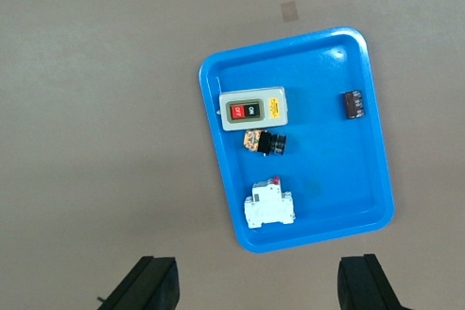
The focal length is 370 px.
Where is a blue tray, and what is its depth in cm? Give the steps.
Location: (332, 166)
Edges: (278, 39), (318, 240)
Apparent span = sqrt((318 - 278)^2 + (240 - 39)^2) = 205 px
Real span ≈ 33.1 cm
Depth = focal length * real span / apparent span = 370 * 33.1 / 205 = 59.7 cm
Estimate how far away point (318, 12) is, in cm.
58.1
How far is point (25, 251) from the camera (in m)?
0.642
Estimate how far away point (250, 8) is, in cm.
58.0
